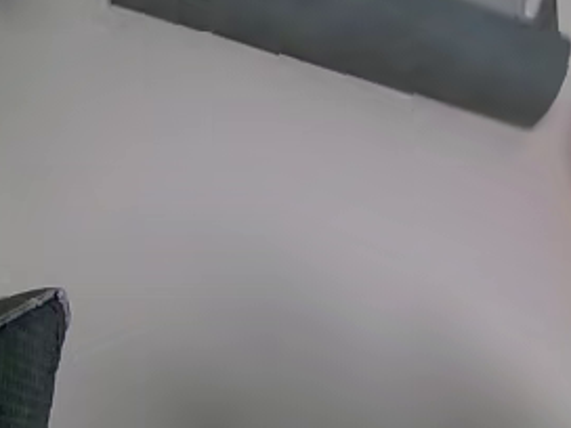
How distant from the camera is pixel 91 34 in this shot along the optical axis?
0.271m

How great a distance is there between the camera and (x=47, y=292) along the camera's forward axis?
0.312ft

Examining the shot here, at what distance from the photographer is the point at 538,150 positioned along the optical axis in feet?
0.943

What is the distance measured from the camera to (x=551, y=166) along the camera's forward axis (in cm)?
28.2

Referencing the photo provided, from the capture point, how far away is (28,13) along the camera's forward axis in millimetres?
271

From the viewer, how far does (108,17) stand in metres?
0.280

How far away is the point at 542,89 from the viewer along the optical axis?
0.283m

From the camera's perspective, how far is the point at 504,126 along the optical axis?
29.3cm
